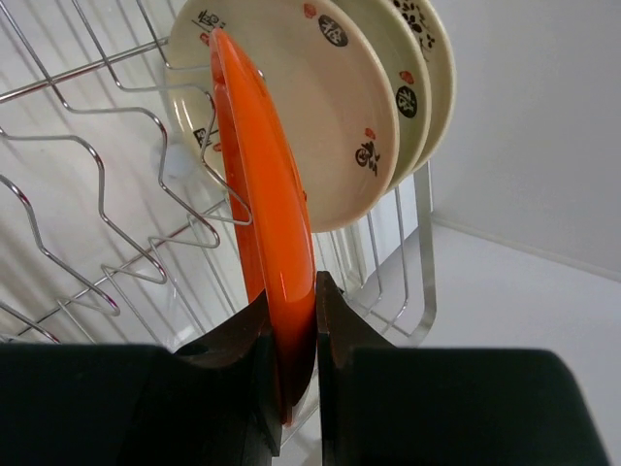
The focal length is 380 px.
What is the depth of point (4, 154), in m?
0.207
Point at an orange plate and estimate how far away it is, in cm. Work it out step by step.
Location: (275, 191)
Edge pixels: (253, 225), (306, 214)
Apparent size = sqrt((306 - 253)^2 + (225 - 214)^2) = 54 px
Actual size: about 1.6 cm
Depth = focal length * actual size / apparent size = 380 * 1.6 / 54 = 11.3 cm
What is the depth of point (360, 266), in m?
0.466
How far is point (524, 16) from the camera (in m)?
0.384
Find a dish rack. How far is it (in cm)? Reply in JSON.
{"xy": [119, 254], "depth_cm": 26.3}
